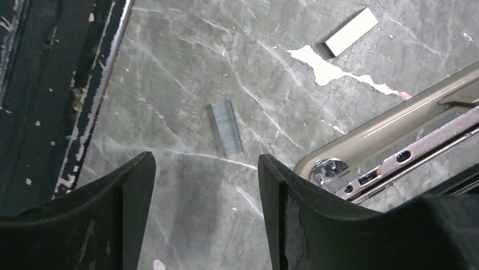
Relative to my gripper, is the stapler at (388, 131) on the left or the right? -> right
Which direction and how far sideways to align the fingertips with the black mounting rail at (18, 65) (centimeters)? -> 12.3 cm to the left
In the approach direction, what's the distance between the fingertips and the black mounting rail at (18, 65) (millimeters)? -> roughly 64 mm
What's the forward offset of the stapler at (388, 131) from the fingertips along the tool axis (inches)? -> roughly 1.3 in
